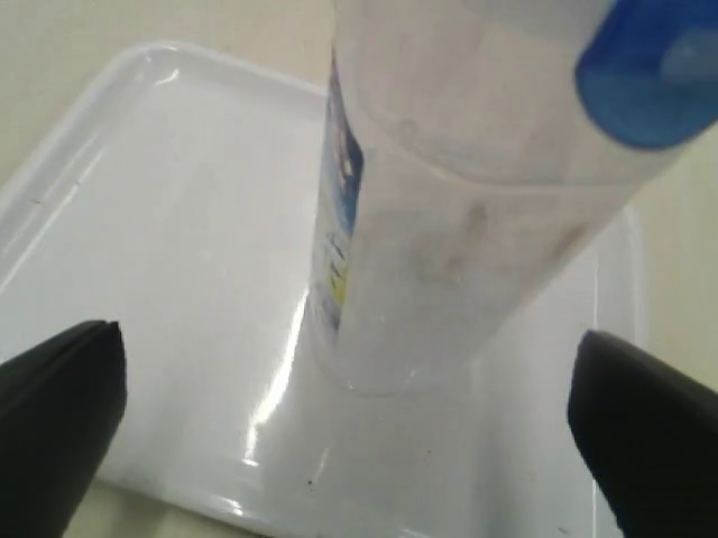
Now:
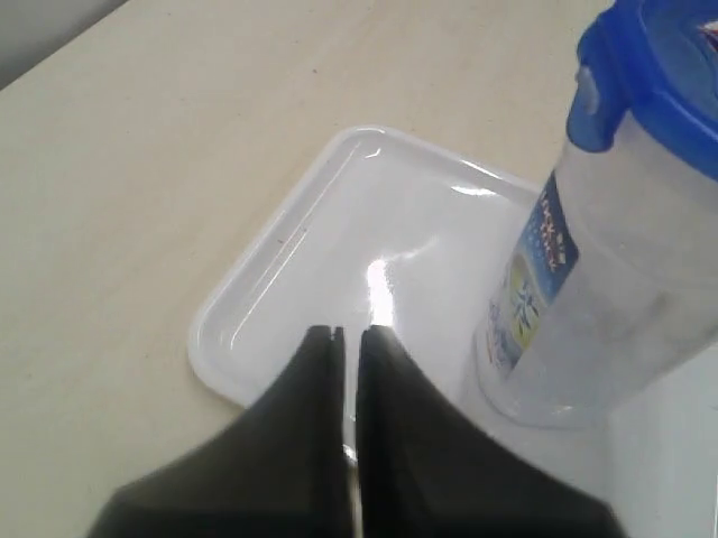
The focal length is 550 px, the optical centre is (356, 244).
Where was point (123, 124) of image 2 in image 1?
out of view
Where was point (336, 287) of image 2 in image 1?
[118, 255]
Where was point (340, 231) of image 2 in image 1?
[125, 180]
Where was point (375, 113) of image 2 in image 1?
[173, 27]
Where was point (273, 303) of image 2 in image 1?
[24, 287]
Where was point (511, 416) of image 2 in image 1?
[353, 387]
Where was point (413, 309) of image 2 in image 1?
[227, 271]
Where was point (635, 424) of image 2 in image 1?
[499, 371]
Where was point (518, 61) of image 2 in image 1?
out of view
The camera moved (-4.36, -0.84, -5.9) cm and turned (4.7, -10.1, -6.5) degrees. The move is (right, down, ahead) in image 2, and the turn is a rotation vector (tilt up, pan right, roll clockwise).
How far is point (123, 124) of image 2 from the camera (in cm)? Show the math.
Same point in image 1: out of view, so can't triangulate
Estimated depth ≈ 34.7 cm
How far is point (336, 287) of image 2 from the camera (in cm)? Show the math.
Same point in image 1: (118, 255)
Lens distortion: small
Corrected for the turn = (118, 255) rotated by (-4.7, 10.1, 6.5) degrees = (223, 278)
Disparity in x = 223 - 336 = -113 px
Pixels from centre = 223 - 356 = -133 px
Depth = (focal length × move right - pixels from centre × move ahead) / disparity = (550 × (-4.36) - (-133) × (-5.9)) / (-113) = (-2398 - 784.7) / (-113) = -3182.7 / (-113) = 28.2 cm
